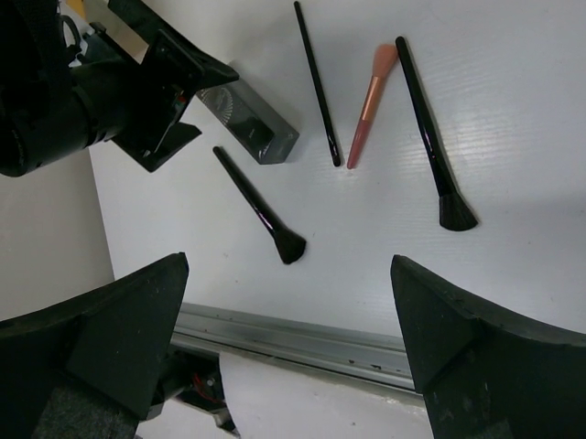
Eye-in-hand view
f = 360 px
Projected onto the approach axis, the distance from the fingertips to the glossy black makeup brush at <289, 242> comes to 16.5 centimeters.
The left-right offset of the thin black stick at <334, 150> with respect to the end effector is 3.8 centimeters right.
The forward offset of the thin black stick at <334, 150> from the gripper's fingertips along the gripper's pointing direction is 20.6 centimeters.
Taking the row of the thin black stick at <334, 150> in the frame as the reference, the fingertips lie below it.
